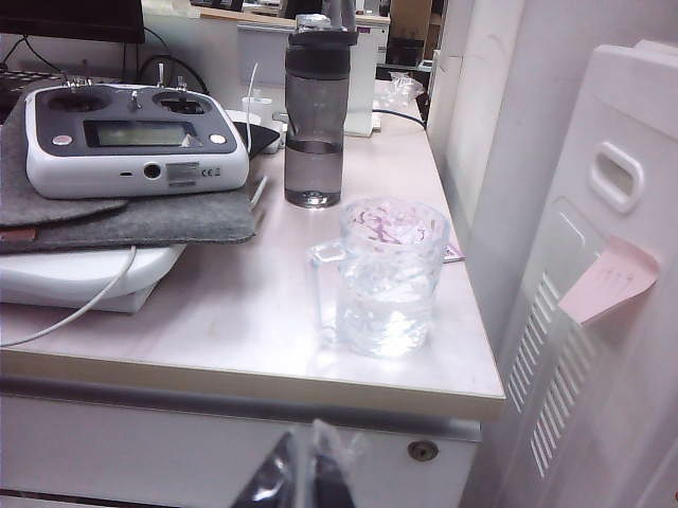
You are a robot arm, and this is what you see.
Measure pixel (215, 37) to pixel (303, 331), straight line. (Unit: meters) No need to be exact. 0.61 meters
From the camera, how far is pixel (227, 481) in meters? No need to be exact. 0.41 meters
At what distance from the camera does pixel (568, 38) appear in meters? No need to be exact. 0.48 meters
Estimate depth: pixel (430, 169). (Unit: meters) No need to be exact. 0.72 meters
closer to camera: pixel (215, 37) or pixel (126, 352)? Pixel (126, 352)
